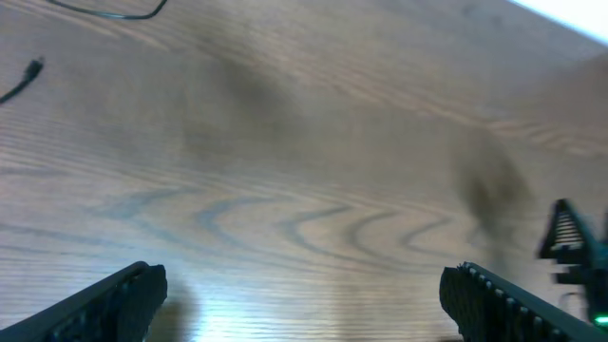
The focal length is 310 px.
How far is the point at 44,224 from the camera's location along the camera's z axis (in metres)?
0.328

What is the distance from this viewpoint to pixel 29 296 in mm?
314

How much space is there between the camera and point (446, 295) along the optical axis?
93mm

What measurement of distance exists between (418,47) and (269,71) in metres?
0.302

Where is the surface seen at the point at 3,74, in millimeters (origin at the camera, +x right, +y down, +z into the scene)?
(-336, -108, 340)

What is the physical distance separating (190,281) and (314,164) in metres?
0.225

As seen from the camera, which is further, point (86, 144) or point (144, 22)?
point (144, 22)

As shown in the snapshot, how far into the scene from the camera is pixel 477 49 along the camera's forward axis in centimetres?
63.4

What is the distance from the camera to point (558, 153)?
66.6 cm

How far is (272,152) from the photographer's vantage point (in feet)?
1.426

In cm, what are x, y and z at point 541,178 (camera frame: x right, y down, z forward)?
(48.4, 1.4, 63.1)

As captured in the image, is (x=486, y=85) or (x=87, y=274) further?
(x=486, y=85)

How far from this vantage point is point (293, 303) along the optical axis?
0.407 m

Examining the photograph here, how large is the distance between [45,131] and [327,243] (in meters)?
0.368

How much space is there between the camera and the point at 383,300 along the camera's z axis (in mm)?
453

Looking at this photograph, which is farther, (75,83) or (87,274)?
(75,83)

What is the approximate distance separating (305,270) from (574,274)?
0.328 meters

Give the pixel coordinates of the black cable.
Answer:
[33,68]
